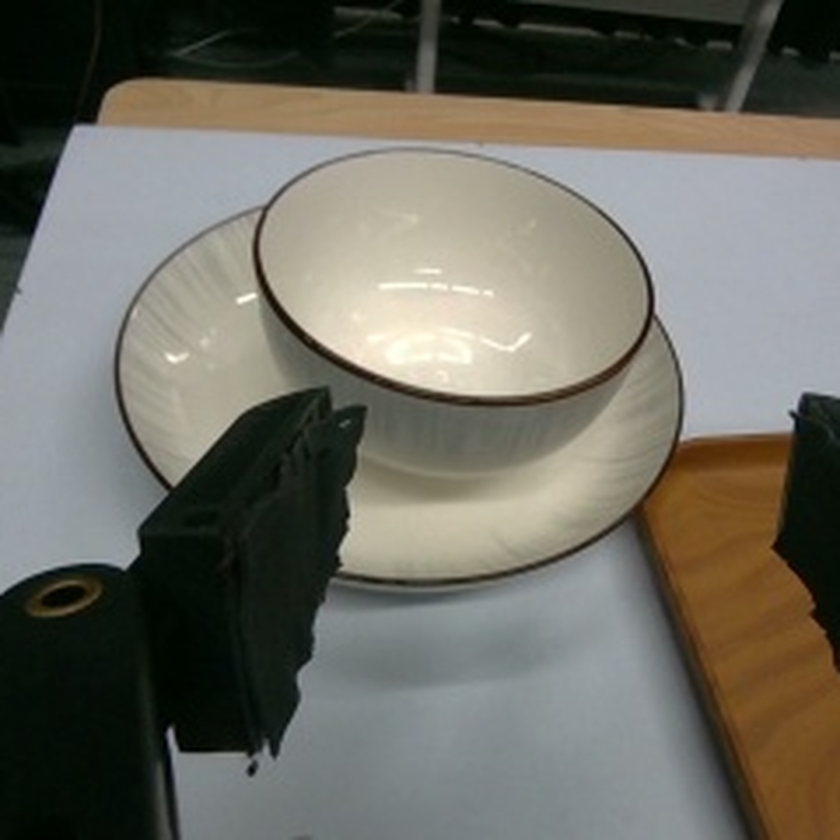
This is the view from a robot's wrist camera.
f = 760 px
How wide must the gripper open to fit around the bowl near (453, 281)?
Maybe 0.11m.

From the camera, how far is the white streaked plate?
It's 0.23m away.

